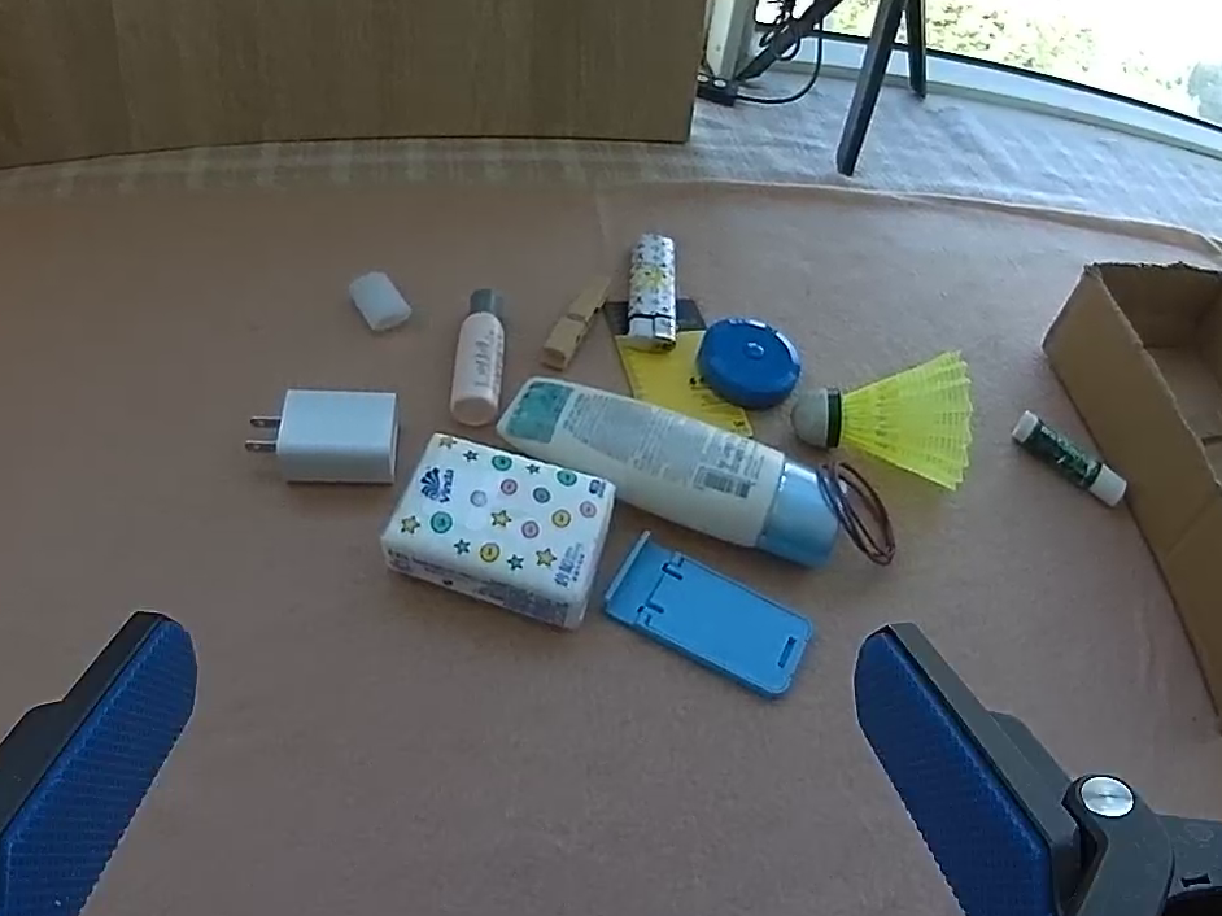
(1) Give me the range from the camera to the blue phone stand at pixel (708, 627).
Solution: About 285 mm.
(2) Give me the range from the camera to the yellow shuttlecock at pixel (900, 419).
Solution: About 319 mm.
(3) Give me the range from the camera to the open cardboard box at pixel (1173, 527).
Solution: About 294 mm.
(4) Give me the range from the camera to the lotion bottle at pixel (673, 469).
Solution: About 306 mm.
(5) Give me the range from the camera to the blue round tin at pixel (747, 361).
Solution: About 364 mm.
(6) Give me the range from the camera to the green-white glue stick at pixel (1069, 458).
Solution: About 336 mm.
